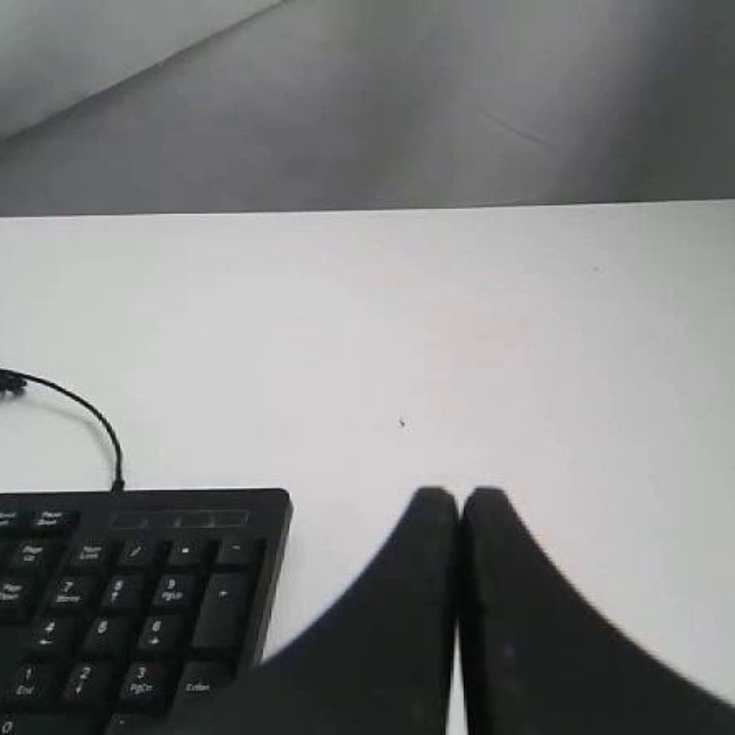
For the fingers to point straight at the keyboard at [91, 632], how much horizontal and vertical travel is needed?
left 13.0 cm / down 12.1 cm

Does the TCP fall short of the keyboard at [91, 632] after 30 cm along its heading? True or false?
false

